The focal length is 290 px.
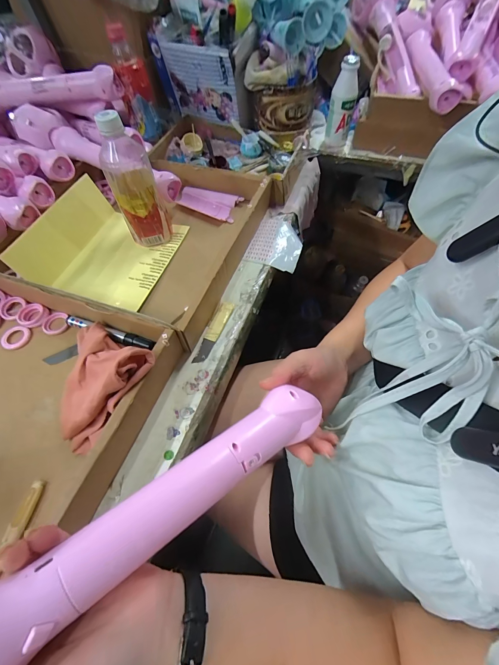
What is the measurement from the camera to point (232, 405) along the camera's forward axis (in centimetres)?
44.8

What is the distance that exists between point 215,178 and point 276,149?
0.177 metres

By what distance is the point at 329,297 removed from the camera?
1.067m

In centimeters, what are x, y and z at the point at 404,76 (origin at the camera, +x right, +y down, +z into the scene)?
(31.1, -51.3, 58.7)

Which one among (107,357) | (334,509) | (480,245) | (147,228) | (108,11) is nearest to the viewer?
(480,245)

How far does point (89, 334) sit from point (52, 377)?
0.249ft

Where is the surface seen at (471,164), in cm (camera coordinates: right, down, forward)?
(16.1, -12.2, 21.3)

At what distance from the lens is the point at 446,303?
221 mm

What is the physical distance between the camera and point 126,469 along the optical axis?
32.7cm

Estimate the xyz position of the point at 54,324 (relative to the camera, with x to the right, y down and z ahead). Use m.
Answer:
(-0.280, -0.011, 0.421)

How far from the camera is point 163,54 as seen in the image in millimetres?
547

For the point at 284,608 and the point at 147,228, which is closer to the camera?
the point at 284,608

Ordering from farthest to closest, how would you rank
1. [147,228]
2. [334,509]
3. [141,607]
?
[147,228] > [334,509] > [141,607]

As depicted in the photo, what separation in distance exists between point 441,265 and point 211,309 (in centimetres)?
28.0

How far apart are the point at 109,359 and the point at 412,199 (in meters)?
0.347

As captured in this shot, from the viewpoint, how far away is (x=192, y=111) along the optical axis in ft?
2.144

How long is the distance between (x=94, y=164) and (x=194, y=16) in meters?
0.355

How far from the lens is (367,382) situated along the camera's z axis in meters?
0.327

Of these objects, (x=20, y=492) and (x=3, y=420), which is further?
(x=3, y=420)

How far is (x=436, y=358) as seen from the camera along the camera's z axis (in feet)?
0.710

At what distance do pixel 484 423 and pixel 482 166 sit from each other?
0.584ft

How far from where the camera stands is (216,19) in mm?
547

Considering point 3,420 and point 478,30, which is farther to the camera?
point 478,30
